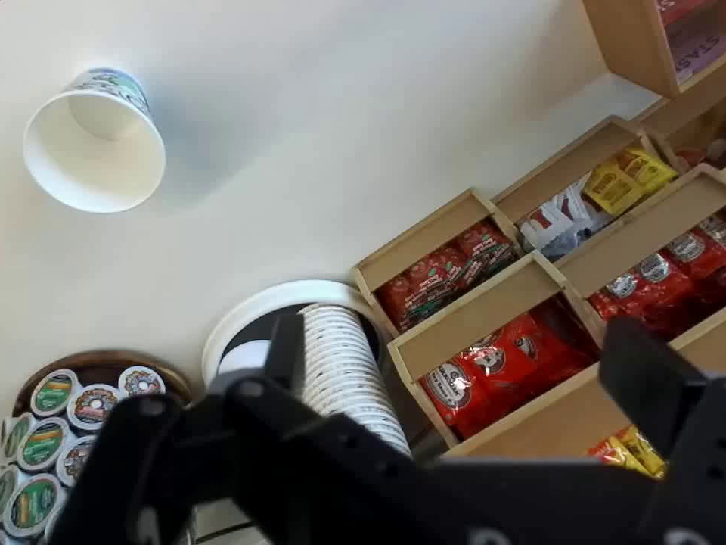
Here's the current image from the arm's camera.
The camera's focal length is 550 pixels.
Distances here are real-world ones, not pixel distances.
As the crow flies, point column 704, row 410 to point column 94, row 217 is 52.8 centimeters.
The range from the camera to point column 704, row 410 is 10.5 centimeters.
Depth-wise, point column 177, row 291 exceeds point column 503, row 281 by 8.1 centimeters.
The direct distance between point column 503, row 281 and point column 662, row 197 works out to 16.6 centimeters.
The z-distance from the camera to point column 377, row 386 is 53.3 centimeters.
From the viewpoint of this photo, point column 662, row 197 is 51.9 centimeters away.
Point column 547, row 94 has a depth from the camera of 57.6 centimeters.
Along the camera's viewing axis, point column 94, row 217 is 51.9 centimeters out.
